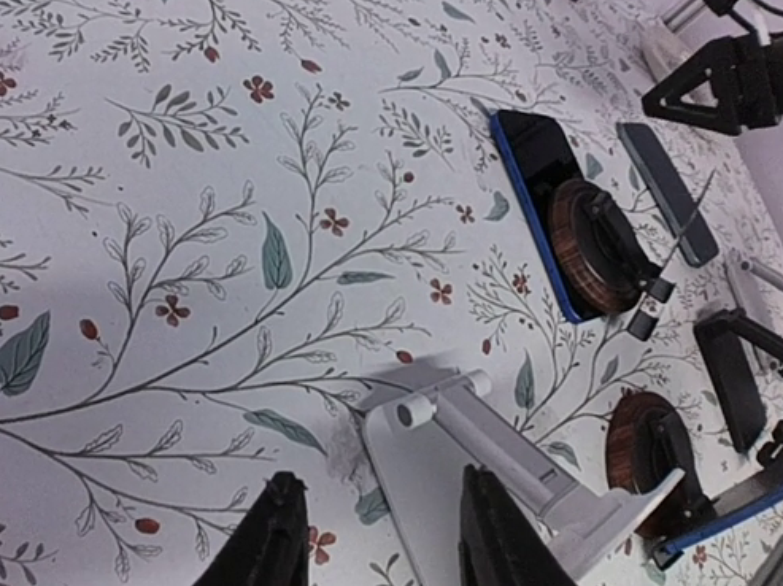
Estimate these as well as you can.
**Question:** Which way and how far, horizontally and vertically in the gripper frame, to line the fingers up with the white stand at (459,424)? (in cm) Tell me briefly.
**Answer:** Shift 2.8 cm to the right and 6.5 cm down.

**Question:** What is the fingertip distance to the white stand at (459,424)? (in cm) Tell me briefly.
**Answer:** 10.5 cm from the fingertips.

